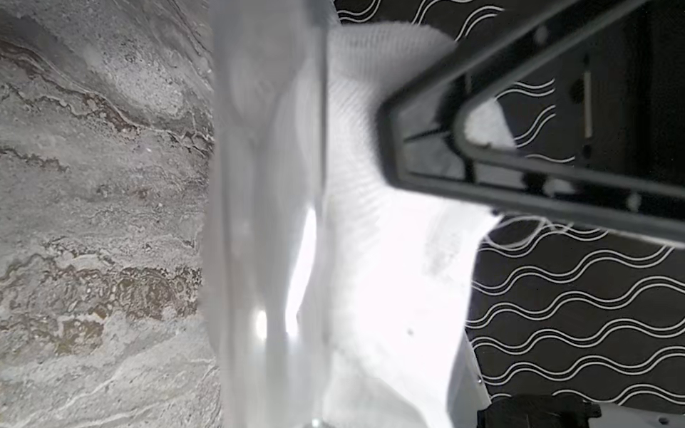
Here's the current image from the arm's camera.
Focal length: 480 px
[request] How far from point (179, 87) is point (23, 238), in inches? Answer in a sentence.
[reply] Going straight from point (23, 238) to point (179, 87) covers 5.8 in.
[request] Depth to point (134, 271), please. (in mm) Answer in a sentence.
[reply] The z-distance from the camera to point (134, 271) is 231 mm.
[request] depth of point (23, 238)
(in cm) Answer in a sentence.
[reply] The range from the camera to point (23, 238) is 18.6 cm.
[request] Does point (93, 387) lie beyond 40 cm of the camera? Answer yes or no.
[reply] No.
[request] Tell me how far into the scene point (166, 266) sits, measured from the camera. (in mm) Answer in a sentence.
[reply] The z-distance from the camera to point (166, 266) is 250 mm.
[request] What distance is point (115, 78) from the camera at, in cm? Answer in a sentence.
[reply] From the viewpoint of this photo, point (115, 78) is 25.7 cm away.
